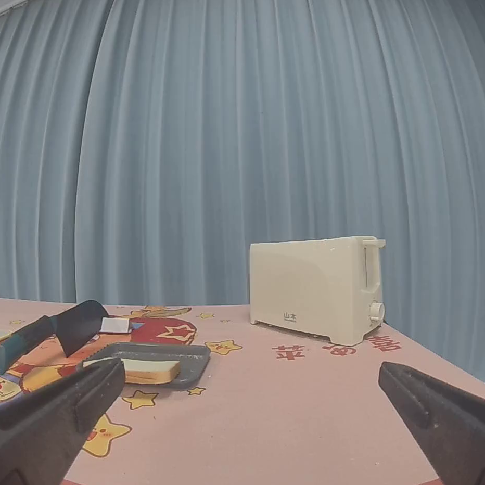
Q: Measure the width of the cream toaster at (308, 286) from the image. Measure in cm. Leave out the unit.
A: 14.3
